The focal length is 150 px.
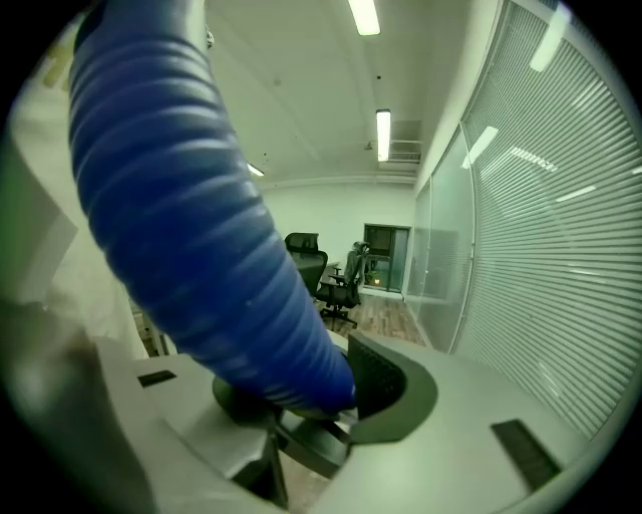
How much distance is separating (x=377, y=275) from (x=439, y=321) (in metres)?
2.934

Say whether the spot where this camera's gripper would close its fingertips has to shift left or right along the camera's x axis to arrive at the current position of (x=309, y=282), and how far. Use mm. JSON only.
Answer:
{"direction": "left", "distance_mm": 124}

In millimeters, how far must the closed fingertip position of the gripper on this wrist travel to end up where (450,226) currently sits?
2057

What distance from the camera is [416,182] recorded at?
3.194m

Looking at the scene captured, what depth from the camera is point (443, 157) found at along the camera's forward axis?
4.957 feet

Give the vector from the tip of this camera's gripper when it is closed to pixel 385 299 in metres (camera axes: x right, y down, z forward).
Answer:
(1.590, 1.014, 3.600)

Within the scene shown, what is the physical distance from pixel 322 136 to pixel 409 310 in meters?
4.446

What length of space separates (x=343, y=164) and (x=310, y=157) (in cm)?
97.4

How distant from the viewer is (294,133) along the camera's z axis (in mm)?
2894

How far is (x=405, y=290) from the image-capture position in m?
3.704

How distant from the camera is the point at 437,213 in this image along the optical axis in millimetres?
1911

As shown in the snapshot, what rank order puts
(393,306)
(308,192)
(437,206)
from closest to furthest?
(437,206) → (393,306) → (308,192)

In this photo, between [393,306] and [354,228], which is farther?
[354,228]

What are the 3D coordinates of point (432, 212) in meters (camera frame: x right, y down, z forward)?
(1.787, -0.762, 2.143)

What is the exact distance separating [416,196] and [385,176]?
3.092ft

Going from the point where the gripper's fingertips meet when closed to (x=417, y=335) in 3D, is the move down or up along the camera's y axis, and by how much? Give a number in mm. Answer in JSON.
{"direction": "down", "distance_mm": 1093}

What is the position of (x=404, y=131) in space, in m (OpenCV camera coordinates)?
(1.763, -2.803, 2.525)

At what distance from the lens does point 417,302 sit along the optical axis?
2492 millimetres

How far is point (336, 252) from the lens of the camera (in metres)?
4.449

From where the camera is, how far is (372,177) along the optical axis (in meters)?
3.625

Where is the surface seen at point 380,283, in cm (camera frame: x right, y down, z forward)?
(168.1, 75.3, 436.1)

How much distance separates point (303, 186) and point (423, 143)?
356.2cm

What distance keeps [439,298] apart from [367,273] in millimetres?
2861

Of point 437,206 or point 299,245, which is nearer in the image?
point 299,245

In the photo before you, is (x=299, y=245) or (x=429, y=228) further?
(x=429, y=228)

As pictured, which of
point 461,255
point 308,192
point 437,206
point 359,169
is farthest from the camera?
point 308,192

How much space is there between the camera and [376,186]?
3.918 m
